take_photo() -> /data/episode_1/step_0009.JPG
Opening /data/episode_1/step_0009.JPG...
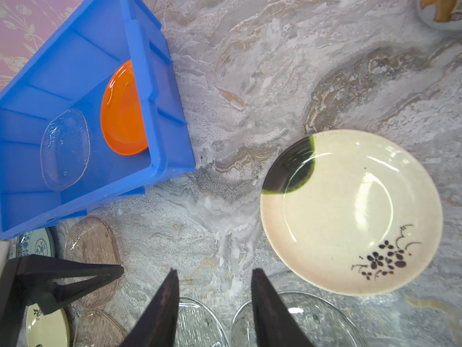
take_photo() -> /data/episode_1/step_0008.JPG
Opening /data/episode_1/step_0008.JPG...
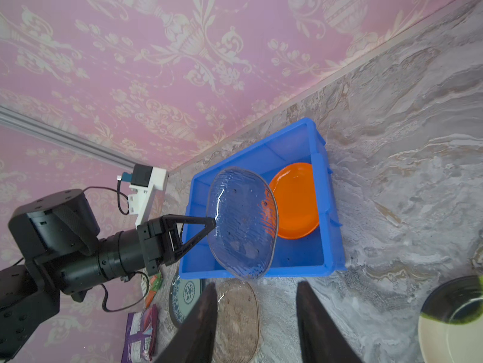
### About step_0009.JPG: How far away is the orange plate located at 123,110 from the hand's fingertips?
The orange plate located at 123,110 sits 32.1 centimetres from the gripper's fingertips.

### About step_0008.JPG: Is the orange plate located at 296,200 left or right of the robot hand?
The orange plate located at 296,200 is positioned to the gripper's right.

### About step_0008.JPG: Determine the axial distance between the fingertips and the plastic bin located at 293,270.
Counting only the direction the gripper points, the plastic bin located at 293,270 is ahead of the jaw tips by 14.1 centimetres.

